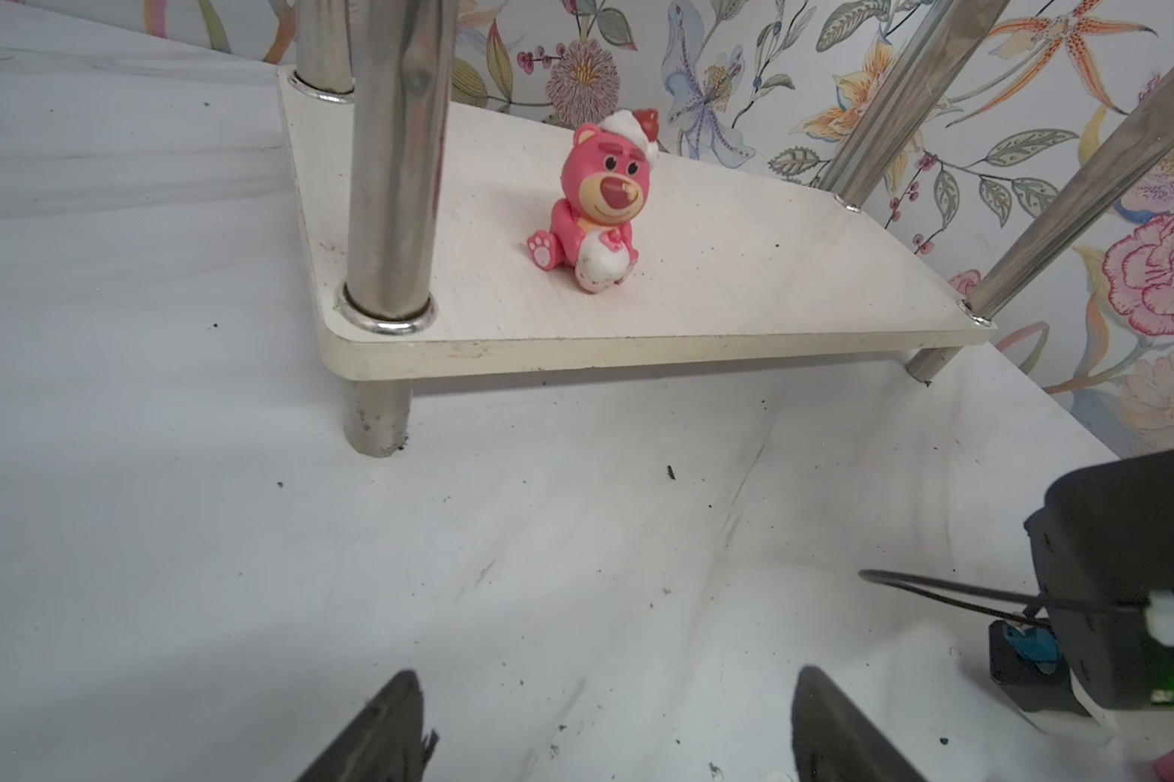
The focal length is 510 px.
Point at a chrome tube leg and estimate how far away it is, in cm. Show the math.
Position in the image: (919, 61)
Endpoints: (894, 63), (942, 95)
Apparent span = sqrt((942 - 894)^2 + (95 - 63)^2) = 58 px
True span: about 5.2 cm
Depth = focal length * true span / apparent span = 510 * 5.2 / 58 = 45.7 cm
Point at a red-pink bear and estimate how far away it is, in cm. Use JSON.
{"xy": [615, 149], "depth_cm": 19.4}
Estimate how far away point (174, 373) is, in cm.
19.6
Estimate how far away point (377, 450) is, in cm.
20.4
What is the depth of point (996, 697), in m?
0.248
